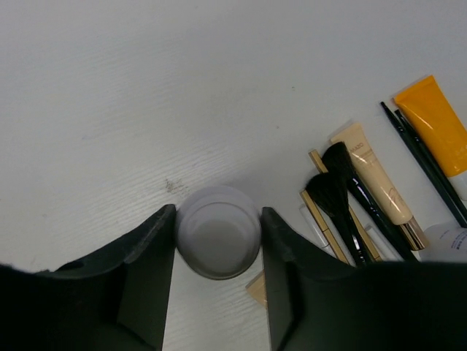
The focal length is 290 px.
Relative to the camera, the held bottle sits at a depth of 12.2 centimetres.
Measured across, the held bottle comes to 3.8 centimetres.
